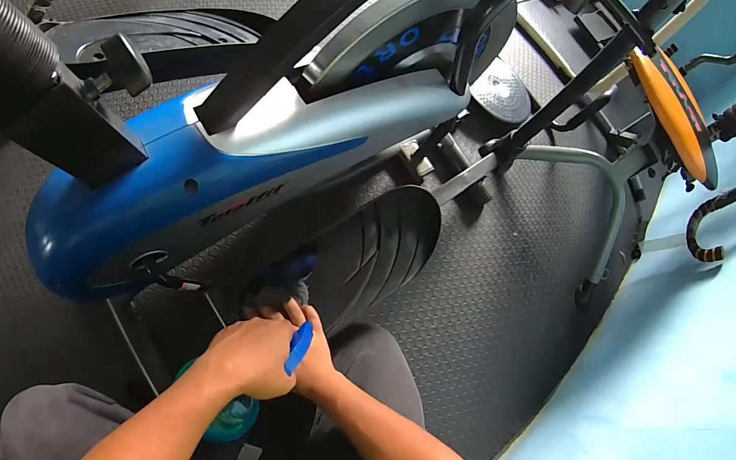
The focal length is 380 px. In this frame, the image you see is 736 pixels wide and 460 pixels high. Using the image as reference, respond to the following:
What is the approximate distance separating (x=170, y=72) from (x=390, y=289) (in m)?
0.437

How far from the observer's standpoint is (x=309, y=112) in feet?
1.307

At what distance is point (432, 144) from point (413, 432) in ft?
2.036

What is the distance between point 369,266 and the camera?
59.5cm

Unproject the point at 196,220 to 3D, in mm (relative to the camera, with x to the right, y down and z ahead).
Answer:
(-192, -12, 399)

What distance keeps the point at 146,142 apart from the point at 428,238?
45.0 cm

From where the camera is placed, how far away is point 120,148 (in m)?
0.272

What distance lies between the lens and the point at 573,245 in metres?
0.991

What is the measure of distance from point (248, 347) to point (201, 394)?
67 millimetres

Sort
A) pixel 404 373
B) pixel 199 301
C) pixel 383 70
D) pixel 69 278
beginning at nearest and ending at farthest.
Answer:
pixel 69 278
pixel 383 70
pixel 404 373
pixel 199 301

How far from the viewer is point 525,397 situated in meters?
0.829

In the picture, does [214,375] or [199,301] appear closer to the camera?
[214,375]

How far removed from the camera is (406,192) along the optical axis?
0.615 meters

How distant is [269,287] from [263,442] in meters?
0.270

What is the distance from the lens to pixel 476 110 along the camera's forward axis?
0.958 meters

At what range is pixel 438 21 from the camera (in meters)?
0.454

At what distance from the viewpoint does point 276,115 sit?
37.4cm

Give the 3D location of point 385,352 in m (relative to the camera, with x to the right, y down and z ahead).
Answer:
(0.032, 0.191, 0.581)

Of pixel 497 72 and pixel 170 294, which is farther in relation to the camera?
pixel 497 72

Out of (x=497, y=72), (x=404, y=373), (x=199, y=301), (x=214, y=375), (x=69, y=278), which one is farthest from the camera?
(x=497, y=72)

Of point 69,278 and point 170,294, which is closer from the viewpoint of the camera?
point 69,278

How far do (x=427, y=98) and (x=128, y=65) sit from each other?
0.397 metres

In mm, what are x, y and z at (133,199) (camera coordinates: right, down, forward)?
(-221, -32, 313)
